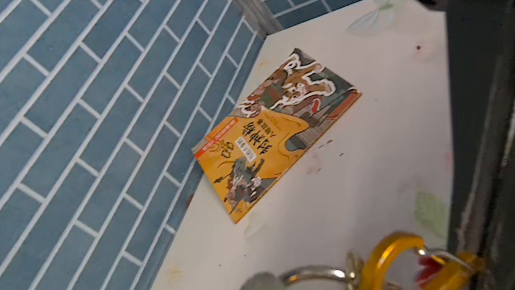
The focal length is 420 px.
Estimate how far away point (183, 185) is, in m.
0.67
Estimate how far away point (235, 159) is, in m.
0.61
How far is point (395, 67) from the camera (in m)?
0.54
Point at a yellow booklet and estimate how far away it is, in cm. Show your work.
Position in the image: (304, 97)
Endpoints: (214, 186), (328, 69)
Apparent size = √((328 - 214)² + (186 - 69)²) = 163 px
Actual size ≈ 22.8 cm
Distance = focal length × actual size / apparent size = 420 × 22.8 / 163 = 58.7 cm
